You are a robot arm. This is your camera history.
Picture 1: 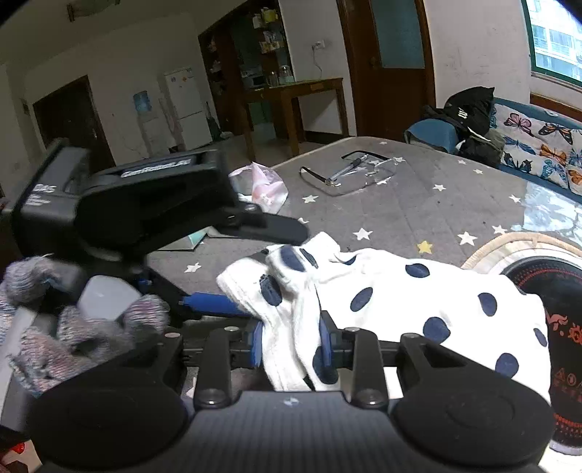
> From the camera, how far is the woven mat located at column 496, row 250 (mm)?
246
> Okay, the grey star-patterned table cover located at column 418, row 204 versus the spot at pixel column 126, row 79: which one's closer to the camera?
grey star-patterned table cover located at column 418, row 204
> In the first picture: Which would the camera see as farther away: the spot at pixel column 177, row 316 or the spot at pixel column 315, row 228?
spot at pixel column 315, row 228
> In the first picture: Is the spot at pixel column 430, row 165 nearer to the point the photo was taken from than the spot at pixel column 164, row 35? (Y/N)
Y
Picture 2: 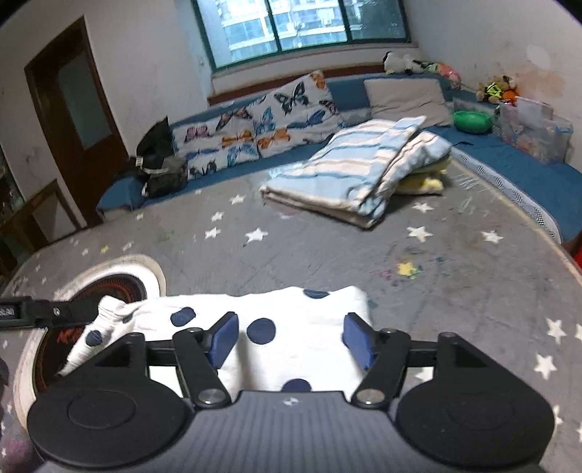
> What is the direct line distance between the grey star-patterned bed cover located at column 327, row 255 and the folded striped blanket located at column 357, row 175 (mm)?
101
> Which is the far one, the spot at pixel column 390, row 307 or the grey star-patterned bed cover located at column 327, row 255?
grey star-patterned bed cover located at column 327, row 255
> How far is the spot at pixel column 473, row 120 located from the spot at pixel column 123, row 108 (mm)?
2503
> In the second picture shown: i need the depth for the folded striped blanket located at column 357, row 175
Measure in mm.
295
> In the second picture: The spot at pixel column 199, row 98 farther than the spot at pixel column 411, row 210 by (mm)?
1441
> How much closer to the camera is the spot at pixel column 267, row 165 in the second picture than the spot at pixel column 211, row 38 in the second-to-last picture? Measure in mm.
1841
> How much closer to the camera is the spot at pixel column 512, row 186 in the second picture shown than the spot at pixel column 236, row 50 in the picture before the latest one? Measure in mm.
2607
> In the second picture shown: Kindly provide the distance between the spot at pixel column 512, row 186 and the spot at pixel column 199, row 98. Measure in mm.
2054
